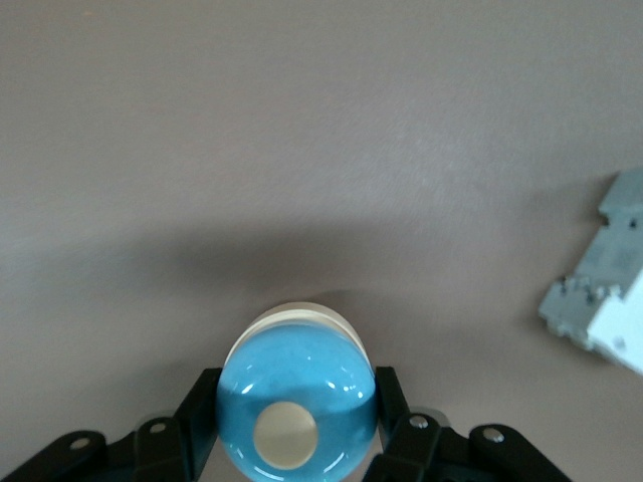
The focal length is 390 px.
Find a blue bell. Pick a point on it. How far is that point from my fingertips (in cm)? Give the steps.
Where the fingertips would meet: at (298, 384), depth ≈ 16.4 cm
Blue bell: at (293, 414), depth ≈ 12.1 cm
Forward = object depth - fingertip depth = 12.1 - 16.4 = -4.3 cm
Right of the fingertips ≈ 0.2 cm
Down from the fingertips ≈ -0.6 cm
Distance = √(forward² + right² + down²) = √((-4.3)² + 0.2² + (-0.6)²) = 4.3 cm
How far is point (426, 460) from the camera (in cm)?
9.4
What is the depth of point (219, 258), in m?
0.175
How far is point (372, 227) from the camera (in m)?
0.173
